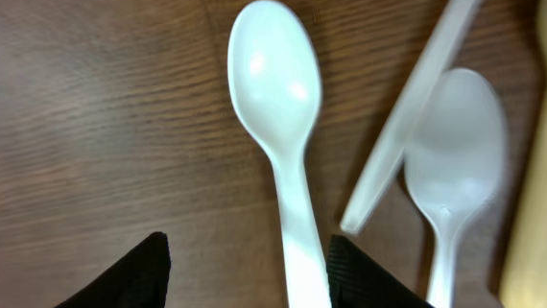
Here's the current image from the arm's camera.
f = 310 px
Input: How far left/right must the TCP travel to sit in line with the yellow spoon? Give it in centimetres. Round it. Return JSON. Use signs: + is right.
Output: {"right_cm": 12}
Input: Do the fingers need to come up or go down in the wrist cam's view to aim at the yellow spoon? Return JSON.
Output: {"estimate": "down"}
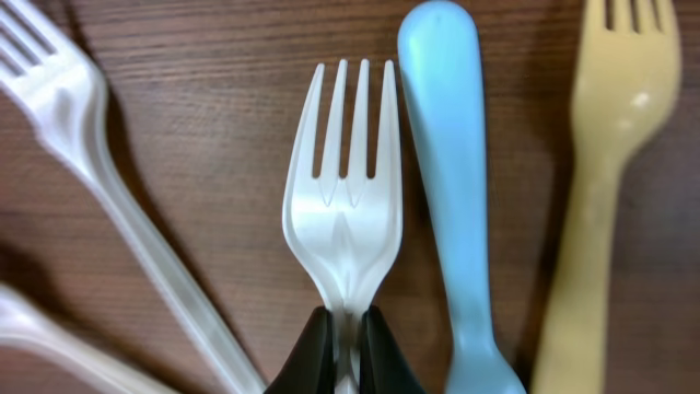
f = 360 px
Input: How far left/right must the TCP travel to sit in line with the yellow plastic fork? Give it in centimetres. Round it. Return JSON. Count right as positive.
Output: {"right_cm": 7}
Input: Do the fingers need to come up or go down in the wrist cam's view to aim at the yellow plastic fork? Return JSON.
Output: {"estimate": "up"}
